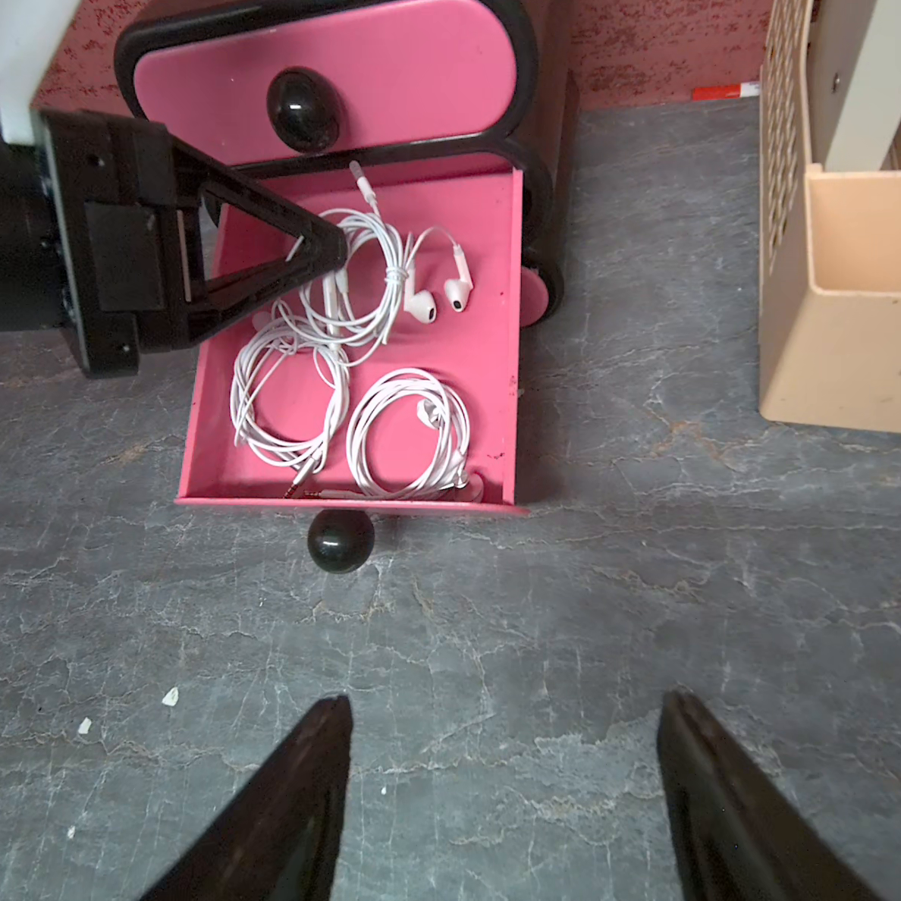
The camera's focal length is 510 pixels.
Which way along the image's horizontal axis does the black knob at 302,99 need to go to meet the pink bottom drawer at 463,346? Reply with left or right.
right
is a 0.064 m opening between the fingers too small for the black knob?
No.
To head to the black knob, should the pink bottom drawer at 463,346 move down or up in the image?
up
